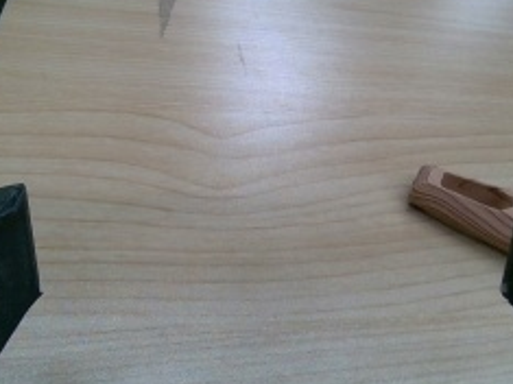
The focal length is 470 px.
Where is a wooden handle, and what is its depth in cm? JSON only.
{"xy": [476, 208], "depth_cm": 14.6}
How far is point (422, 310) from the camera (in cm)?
13.2
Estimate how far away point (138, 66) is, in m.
0.19
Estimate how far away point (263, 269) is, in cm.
13.5
